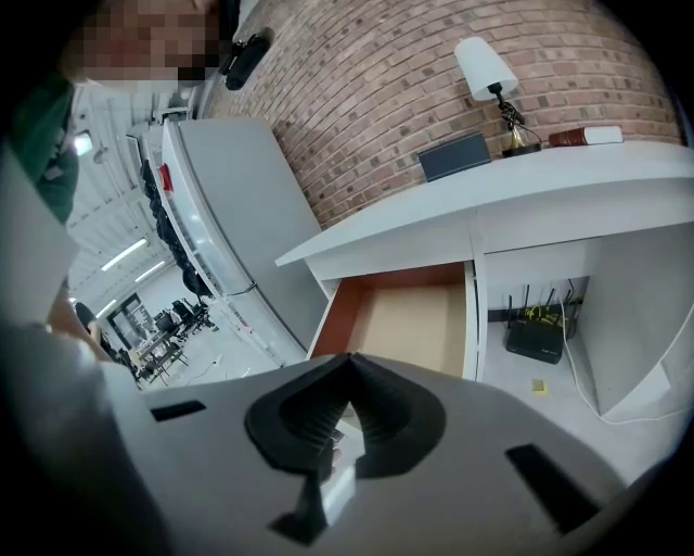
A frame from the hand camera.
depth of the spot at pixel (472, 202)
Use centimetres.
Roughly 9.9 cm.
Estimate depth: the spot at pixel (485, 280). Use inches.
The camera is 6.9 in from the spot at pixel (485, 280).
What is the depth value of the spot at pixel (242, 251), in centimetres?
57.6 cm or so.
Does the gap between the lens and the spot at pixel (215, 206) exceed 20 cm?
yes
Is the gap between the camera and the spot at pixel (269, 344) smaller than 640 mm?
no
